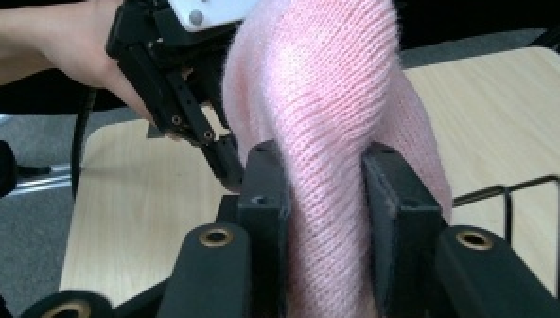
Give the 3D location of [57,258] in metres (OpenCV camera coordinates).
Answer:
(-0.607, 0.271, 1.130)

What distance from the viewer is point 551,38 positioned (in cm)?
125.7

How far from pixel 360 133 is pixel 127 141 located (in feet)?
1.405

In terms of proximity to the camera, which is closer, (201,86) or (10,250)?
(201,86)

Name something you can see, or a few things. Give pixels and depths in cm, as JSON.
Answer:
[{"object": "hat", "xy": [333, 86], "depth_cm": 8.9}]

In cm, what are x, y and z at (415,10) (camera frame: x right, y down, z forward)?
(39.5, -43.4, 118.0)

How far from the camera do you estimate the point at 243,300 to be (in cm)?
5.7

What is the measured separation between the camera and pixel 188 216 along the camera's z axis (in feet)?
1.316

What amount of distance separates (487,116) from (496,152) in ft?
0.177

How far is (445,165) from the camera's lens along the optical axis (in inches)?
16.64

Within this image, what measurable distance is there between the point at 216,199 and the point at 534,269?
28.8 centimetres

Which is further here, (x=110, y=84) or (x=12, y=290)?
(x=12, y=290)

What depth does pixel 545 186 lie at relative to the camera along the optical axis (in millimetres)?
398

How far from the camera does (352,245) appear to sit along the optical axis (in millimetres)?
85

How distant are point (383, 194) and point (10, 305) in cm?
126.3

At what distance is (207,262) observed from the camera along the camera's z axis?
6.4 centimetres

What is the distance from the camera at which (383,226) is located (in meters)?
0.079

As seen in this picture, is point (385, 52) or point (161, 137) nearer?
point (385, 52)
